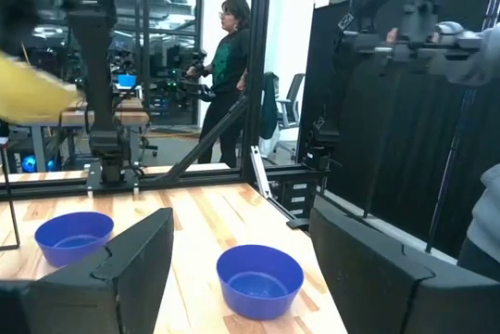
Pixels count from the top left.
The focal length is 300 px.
Side of the blue bowl at (x=259, y=272) with respect to the end effector: left or right? That's right.
Along the tool's pointing axis, how far past the tip is the blue bowl at (x=259, y=272)? 29.8 centimetres more.
